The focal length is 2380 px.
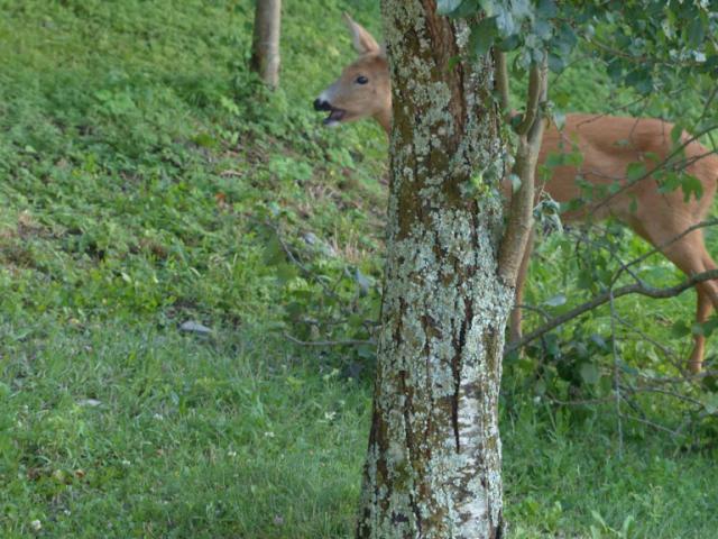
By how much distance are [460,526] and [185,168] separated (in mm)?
9965

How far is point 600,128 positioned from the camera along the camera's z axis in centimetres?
1625

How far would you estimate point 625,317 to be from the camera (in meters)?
16.4

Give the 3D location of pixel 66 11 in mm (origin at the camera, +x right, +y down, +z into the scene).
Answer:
(-2554, -2250, 20812)

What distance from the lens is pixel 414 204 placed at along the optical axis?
7.61 m

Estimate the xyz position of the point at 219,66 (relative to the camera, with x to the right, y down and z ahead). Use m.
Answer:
(-1.22, -1.77, 20.83)

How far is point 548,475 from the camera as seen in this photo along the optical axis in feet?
35.7

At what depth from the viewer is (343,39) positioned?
23750 millimetres

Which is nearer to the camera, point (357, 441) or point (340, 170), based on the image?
point (357, 441)

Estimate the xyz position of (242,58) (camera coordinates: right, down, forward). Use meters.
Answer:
(-1.00, -1.82, 20.61)

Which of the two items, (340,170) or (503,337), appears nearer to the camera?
(503,337)

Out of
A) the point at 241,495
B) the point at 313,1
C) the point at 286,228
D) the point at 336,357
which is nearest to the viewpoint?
the point at 241,495

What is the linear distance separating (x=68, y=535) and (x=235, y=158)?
9.69 meters

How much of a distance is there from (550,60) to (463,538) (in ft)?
6.52

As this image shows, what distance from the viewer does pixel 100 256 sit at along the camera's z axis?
48.1 ft

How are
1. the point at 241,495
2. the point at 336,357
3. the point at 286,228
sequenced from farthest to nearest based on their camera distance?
the point at 286,228 → the point at 336,357 → the point at 241,495

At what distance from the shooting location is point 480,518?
7770 millimetres

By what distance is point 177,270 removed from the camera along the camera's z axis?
14797mm

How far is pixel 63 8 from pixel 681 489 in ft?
37.4

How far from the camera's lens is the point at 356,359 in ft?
41.9

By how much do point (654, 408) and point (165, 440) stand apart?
142 inches

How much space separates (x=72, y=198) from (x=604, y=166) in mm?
3552

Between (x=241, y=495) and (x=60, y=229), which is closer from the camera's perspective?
(x=241, y=495)
